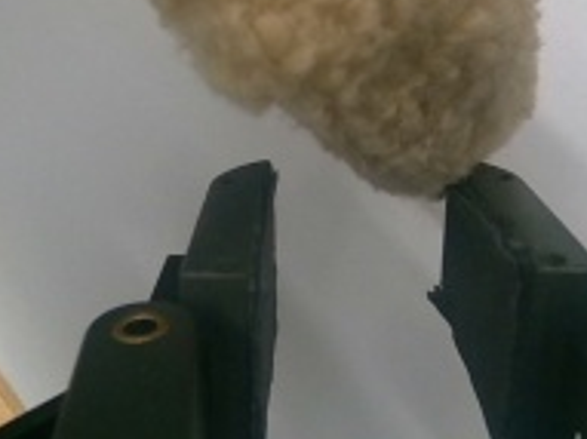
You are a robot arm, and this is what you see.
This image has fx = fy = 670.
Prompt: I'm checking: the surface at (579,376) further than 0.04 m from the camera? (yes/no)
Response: Yes.

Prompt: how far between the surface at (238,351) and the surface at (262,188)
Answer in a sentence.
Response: My estimate is 0.027 m.

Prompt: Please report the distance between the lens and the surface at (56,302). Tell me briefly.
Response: About 0.165 m from the camera.

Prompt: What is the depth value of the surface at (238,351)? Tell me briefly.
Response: Close to 0.075 m.

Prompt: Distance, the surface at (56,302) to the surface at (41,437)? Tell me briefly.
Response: Straight line: 0.105 m.

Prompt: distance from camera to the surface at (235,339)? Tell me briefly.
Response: 0.075 m from the camera.

